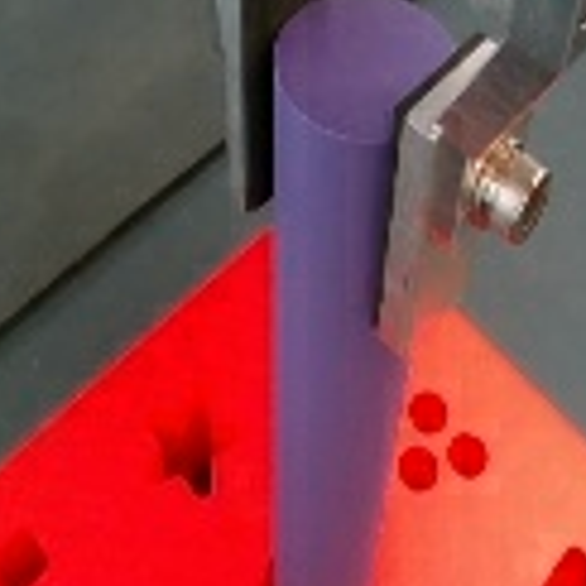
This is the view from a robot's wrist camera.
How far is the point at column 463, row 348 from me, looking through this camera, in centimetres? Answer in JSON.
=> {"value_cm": 30.9}
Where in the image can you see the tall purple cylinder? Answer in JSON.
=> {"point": [319, 348]}
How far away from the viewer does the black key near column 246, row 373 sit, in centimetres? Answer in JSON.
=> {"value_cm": null}
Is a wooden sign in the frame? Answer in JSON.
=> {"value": false}
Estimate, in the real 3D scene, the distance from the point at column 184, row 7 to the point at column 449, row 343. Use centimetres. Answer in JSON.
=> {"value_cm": 20.6}
